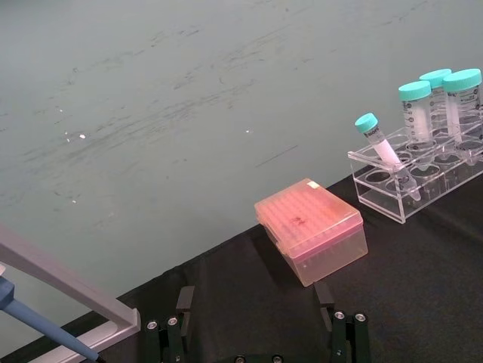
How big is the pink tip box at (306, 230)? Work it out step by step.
Physical span ≈ 8.8 cm
Edge pixels: (277, 247), (351, 206)
Apparent span = √((351 - 277)² + (247 - 206)²) = 85 px
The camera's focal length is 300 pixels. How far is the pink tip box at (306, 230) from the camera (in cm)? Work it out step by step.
Depth = focal length · physical span / apparent span = 300 · 8.8 / 85 = 31.1 cm
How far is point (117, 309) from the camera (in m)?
0.331
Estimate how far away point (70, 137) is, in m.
0.591
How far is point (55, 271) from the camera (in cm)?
28.7
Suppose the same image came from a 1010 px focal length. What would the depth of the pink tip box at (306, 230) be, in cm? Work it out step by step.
Depth = focal length · physical span / apparent span = 1010 · 8.8 / 85 = 104.6 cm
